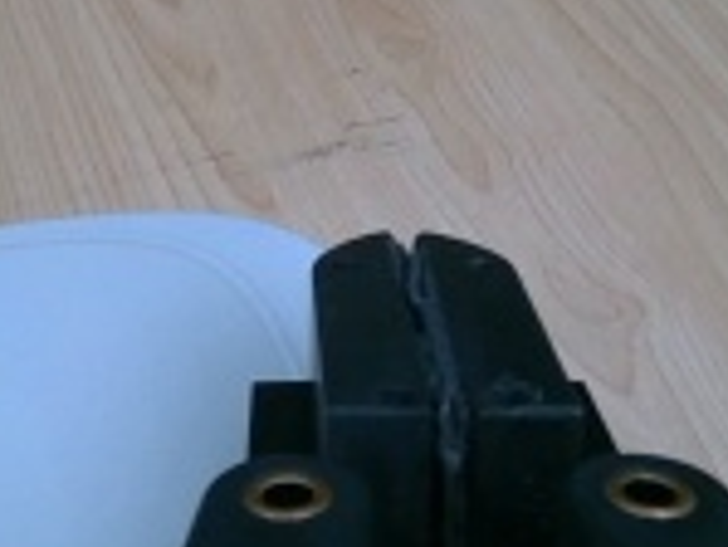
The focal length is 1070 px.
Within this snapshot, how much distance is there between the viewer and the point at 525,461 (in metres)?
0.08

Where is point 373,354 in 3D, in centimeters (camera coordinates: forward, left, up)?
(8.7, -0.1, -0.7)

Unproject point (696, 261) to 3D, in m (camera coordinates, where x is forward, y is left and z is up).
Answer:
(0.282, -0.086, 0.003)

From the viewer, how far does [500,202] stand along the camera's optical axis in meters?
0.29

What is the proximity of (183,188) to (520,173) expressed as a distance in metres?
0.09

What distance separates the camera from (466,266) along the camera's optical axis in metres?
0.10

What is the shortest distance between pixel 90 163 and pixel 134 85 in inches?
1.22

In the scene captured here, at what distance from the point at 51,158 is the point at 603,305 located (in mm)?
147

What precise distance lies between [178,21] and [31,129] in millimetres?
58

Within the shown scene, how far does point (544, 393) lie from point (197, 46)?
0.25m

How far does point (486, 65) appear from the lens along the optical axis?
314 mm

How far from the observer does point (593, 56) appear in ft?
1.06

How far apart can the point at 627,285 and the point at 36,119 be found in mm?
162

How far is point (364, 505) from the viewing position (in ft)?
0.23

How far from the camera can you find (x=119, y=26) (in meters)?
0.31

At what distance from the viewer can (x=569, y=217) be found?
0.937ft

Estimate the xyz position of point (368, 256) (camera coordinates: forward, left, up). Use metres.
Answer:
(0.113, 0.000, 0.002)

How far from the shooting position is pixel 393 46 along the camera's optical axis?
1.036 feet
